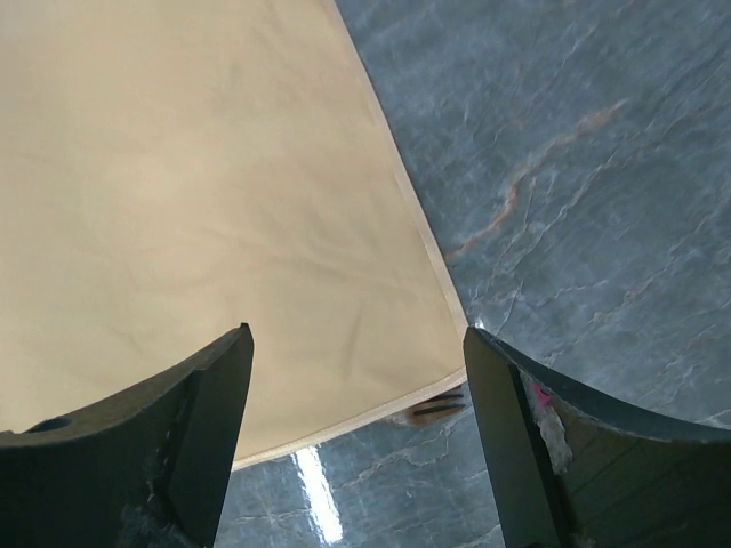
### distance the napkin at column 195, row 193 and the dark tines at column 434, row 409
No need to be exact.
Best guess: 23 cm.

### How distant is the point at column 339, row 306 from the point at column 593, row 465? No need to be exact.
It comes to 25 cm.

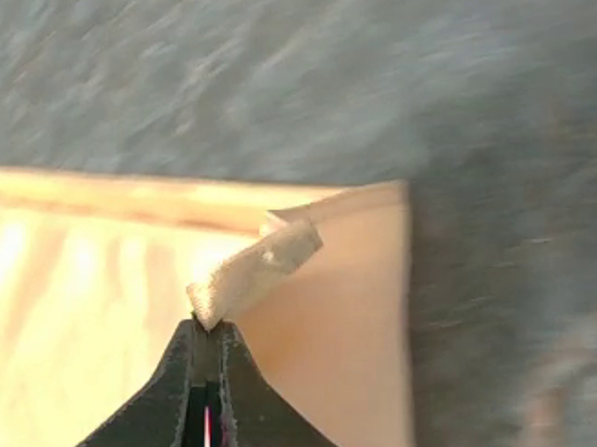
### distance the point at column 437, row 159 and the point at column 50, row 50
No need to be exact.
Best guess: 20 cm.

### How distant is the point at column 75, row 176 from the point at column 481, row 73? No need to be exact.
It comes to 18 cm.

